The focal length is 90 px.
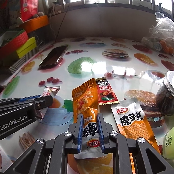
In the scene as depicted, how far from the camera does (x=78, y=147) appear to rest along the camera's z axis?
0.06 meters

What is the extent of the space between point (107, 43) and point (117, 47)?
54 millimetres

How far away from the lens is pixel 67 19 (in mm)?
448

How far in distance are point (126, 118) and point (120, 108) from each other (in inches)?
0.80

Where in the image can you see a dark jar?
(173, 94)

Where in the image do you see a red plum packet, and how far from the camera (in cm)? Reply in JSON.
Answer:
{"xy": [106, 92], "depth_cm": 15.9}

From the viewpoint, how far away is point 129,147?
5.9 centimetres

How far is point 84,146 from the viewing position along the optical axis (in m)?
0.09

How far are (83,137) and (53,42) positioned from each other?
58.3 centimetres

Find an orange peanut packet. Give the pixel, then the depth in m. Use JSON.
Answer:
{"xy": [85, 98], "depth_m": 0.135}

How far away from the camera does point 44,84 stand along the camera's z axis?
0.712ft

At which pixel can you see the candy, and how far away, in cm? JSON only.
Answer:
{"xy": [50, 91], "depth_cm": 15.5}

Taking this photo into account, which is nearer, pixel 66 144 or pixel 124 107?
pixel 66 144

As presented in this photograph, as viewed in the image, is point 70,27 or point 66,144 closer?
point 66,144

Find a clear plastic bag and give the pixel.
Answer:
(163,36)

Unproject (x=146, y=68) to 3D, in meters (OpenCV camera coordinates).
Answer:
(0.172, -0.056, 0.218)

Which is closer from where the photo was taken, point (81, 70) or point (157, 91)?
point (157, 91)

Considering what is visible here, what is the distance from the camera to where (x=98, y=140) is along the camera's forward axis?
3.68 inches

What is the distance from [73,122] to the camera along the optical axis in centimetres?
13.4

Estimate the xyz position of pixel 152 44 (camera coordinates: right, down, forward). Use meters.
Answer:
(0.306, -0.210, 0.310)

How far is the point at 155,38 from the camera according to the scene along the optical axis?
0.28 meters

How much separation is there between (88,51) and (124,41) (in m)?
0.22
